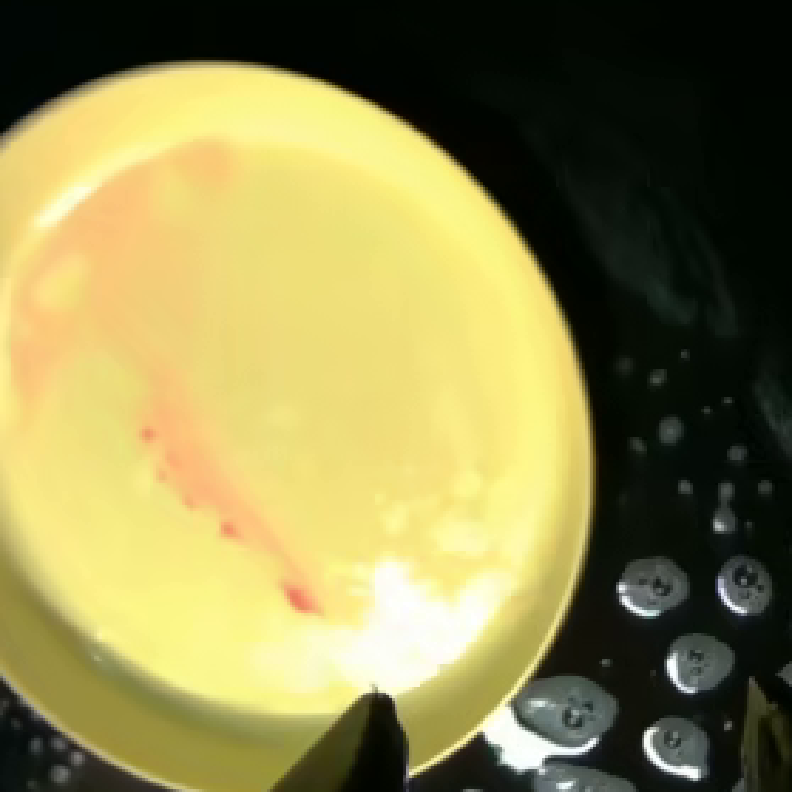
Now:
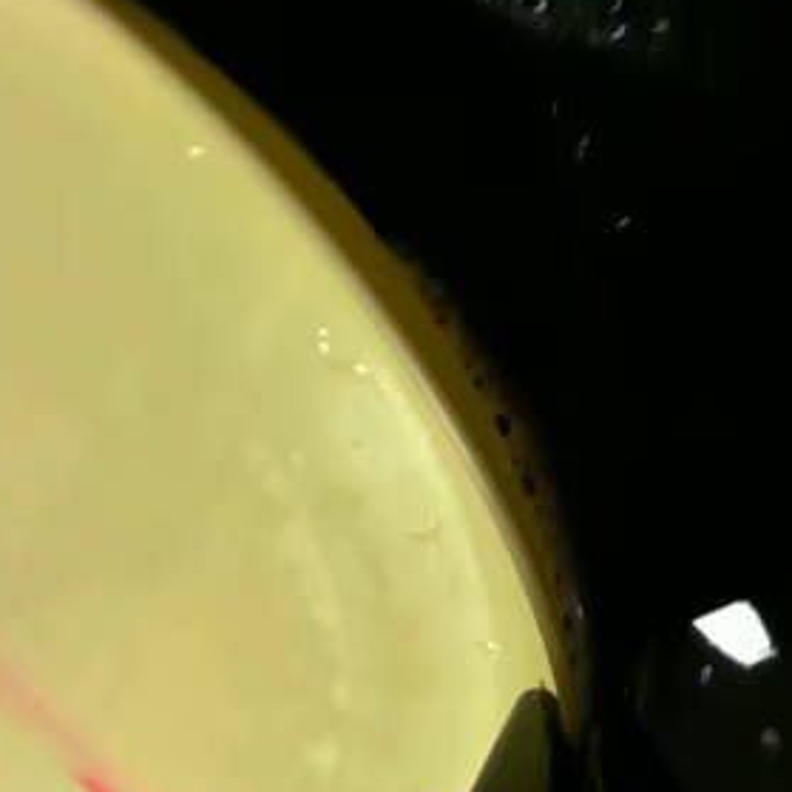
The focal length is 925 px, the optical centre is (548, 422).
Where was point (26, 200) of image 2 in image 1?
[255, 264]
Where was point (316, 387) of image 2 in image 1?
[376, 332]
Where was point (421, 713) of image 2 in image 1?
[417, 487]
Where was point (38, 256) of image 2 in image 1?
[256, 288]
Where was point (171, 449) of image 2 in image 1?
[304, 373]
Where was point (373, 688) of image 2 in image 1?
[394, 479]
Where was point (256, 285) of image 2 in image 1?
[353, 291]
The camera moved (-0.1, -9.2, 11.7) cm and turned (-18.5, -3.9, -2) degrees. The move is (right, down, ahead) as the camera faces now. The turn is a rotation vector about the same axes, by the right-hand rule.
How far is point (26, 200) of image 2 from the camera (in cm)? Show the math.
In image 1: (255, 264)
Lens distortion: small
With the camera's turn undone = (255, 264) rotated by (18.5, 3.9, 2) degrees = (305, -78)
Parallax in x = 305 - 26 = 279 px
Pixels from centre = 305 - 548 = -243 px
Depth = (focal length · move right - pixels from centre · move ahead) / parallax = (925 · (-0.1) - (-243) · 11.7) / 279 = (-92.5 - (-2843.1)) / 279 = 2750.6 / 279 = 9.9 cm
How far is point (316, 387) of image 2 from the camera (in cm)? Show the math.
In image 1: (376, 332)
Lens distortion: small
With the camera's turn undone = (376, 332) rotated by (18.5, 3.9, 2) degrees = (437, 6)
Parallax in y = 6 - 387 = -381 px
Pixels from centre = 6 - 422 = -416 px
Depth = (focal length · move down - pixels from centre · move ahead) / parallax = (925 · (-9.2) - (-416) · 11.7) / (-381) = (-8510 - (-4867.2)) / (-381) = -3642.8 / (-381) = 9.6 cm
